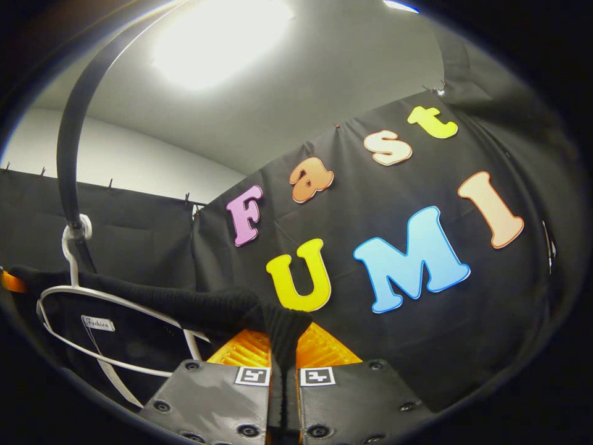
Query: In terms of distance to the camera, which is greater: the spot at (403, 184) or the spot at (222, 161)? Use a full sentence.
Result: Of the spot at (403, 184) and the spot at (222, 161), the one sitting further away is the spot at (222, 161).
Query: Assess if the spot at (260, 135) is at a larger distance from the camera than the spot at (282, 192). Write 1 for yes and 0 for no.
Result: 1
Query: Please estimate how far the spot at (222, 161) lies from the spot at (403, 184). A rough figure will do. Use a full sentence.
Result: From the spot at (222, 161) to the spot at (403, 184) it is 2772 millimetres.
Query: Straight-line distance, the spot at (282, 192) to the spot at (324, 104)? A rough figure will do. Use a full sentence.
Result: The vector from the spot at (282, 192) to the spot at (324, 104) has a length of 1929 millimetres.
